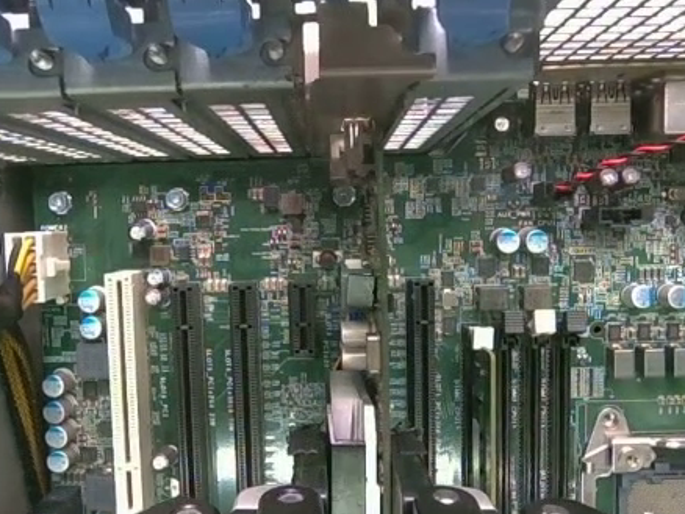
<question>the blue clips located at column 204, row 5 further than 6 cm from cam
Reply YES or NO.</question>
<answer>YES</answer>
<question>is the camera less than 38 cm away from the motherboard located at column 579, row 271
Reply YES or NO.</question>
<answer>YES</answer>
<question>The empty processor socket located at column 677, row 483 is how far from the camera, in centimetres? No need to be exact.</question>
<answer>22 cm</answer>
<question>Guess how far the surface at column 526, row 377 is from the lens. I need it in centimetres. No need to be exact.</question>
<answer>22 cm</answer>
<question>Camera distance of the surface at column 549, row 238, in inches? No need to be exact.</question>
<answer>9 in</answer>
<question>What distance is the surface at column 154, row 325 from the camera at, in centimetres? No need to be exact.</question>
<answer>22 cm</answer>
